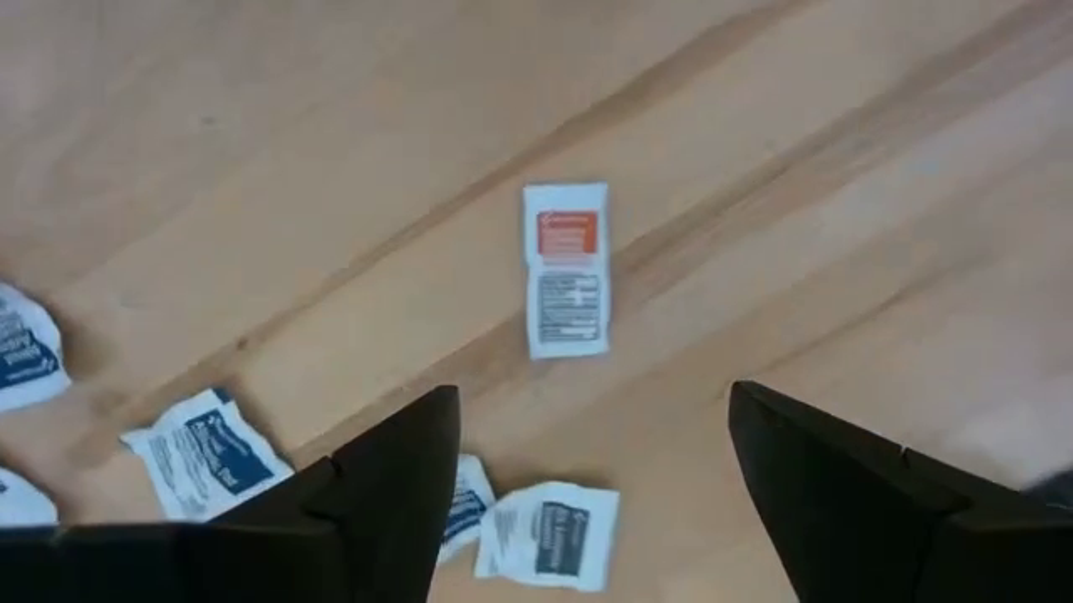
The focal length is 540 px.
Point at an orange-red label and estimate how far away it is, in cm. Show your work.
Location: (567, 226)
Endpoints: (539, 233), (596, 233)
Size in pixels = 596 - 539 = 57 px
Actual size ≈ 2.0 cm
Depth = focal length * actual size / size in pixels = 540 * 2.0 / 57 = 18.9 cm
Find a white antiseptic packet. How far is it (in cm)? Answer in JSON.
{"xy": [210, 459], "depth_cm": 20.4}
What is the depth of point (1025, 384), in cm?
21.7
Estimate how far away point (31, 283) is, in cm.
18.7
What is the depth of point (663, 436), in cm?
21.4
